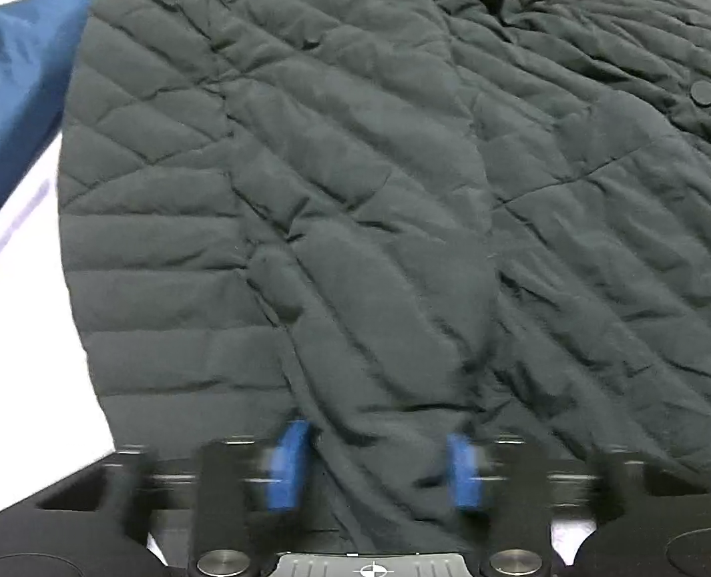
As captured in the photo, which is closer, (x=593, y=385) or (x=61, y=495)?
(x=61, y=495)

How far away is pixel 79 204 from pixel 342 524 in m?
0.15

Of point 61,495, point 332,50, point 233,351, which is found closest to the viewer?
point 61,495

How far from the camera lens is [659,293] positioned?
133 mm

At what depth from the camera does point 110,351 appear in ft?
0.49

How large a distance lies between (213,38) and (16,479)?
21.2 centimetres

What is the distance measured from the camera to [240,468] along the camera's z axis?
9.1cm

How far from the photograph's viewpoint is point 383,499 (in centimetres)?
12.3

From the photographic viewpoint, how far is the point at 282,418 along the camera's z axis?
0.14 metres

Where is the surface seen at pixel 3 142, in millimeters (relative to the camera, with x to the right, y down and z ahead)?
(-213, -89, 235)

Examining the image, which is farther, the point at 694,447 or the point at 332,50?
the point at 332,50

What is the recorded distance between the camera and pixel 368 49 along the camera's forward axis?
0.18 metres

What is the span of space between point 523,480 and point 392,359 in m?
0.06

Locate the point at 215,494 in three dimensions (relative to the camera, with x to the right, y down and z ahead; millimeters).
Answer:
(-25, 36, 80)

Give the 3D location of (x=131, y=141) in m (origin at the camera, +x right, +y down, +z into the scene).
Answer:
(-0.090, -0.059, 0.179)

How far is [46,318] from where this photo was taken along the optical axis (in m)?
0.20

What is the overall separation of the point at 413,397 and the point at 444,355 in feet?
0.05

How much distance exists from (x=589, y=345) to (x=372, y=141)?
3.84 inches

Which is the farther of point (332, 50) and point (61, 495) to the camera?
point (332, 50)

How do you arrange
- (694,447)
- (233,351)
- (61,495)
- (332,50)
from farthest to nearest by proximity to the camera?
(332,50) > (233,351) > (694,447) > (61,495)

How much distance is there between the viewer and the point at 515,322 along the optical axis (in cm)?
14.3

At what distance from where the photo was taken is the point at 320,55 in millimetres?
185

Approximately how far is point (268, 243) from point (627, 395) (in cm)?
12.2
